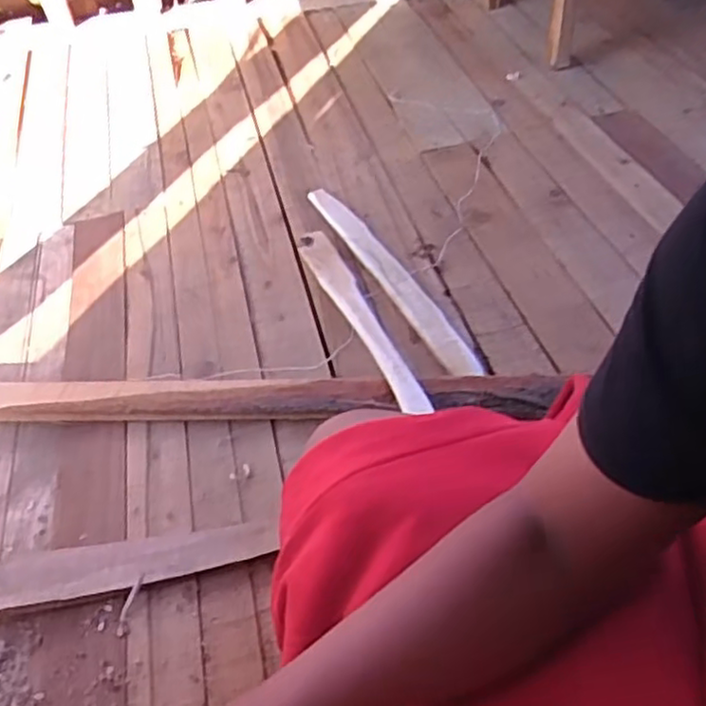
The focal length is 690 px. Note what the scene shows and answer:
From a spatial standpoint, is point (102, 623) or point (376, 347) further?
point (376, 347)

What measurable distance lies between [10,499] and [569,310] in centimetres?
72.5

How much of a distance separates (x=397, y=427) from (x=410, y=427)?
0.011 meters

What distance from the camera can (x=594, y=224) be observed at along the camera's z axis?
1074mm

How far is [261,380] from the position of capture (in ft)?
2.763

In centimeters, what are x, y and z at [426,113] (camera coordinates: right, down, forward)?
(14.0, -45.8, 132.4)

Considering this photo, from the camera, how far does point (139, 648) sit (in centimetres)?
65.1

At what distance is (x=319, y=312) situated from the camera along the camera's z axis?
3.140 ft

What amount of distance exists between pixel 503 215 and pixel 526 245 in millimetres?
79

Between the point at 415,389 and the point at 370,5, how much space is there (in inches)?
51.45

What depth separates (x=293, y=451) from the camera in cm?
79.9

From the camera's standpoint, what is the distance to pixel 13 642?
2.197 ft

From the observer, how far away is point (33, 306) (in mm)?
1041

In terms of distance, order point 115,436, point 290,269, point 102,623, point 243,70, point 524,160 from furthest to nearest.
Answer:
point 243,70 → point 524,160 → point 290,269 → point 115,436 → point 102,623

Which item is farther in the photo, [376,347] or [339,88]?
[339,88]

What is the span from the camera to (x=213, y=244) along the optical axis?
43.04 inches

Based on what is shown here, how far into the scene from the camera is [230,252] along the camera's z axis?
1.073 m

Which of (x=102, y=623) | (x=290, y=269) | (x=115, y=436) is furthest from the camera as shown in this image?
(x=290, y=269)

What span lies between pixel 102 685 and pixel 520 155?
1.033 m

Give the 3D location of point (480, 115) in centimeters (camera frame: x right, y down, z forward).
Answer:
(24.3, -45.3, 132.0)

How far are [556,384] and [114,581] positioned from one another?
52.0cm

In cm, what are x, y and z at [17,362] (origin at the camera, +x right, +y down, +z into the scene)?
(-46.2, 1.2, 95.4)

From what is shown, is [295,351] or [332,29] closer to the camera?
[295,351]
